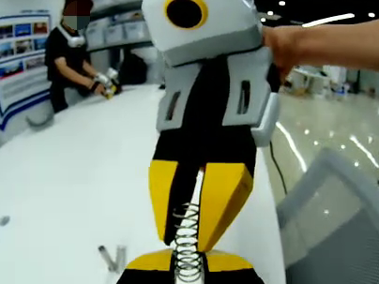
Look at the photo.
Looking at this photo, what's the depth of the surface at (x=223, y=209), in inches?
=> 3.5 in.
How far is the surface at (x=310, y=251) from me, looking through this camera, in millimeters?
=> 243 mm.
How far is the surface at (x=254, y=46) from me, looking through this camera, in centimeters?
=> 11.8 cm.
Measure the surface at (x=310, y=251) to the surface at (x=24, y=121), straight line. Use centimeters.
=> 262.0 cm.
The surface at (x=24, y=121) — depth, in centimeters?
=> 172.9 cm.
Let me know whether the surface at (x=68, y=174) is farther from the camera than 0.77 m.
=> No.
